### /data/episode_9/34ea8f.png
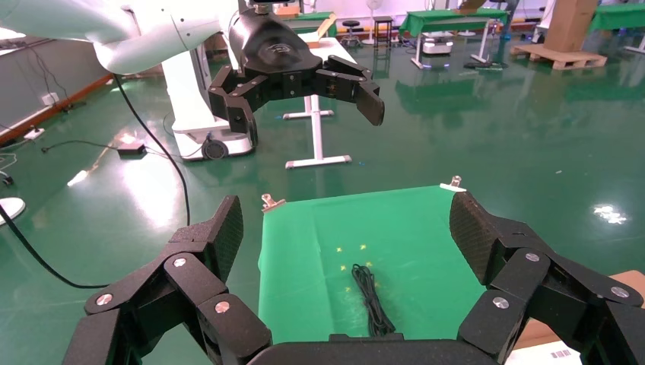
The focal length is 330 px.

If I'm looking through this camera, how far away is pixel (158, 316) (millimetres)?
95 mm
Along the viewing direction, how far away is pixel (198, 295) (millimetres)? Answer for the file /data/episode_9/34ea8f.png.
87 mm
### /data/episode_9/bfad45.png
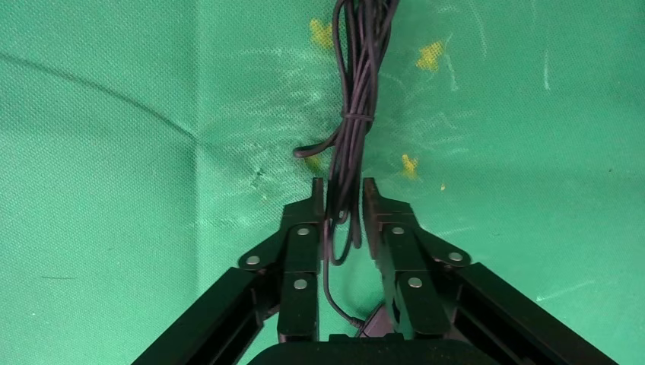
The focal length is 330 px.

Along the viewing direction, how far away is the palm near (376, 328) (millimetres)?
210 mm
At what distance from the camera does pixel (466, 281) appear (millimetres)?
89 mm
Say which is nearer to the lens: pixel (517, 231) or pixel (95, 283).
pixel (95, 283)
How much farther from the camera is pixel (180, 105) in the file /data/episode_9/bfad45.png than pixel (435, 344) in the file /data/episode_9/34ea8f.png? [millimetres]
85 mm
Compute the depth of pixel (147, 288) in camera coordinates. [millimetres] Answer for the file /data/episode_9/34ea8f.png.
94 mm
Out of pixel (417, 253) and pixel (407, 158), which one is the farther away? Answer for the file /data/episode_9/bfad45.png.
pixel (407, 158)
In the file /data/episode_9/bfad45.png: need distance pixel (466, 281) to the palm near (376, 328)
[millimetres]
138 mm
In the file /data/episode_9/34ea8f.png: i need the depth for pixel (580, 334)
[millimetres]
92 mm
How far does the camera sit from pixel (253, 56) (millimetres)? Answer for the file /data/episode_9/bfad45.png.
152 mm
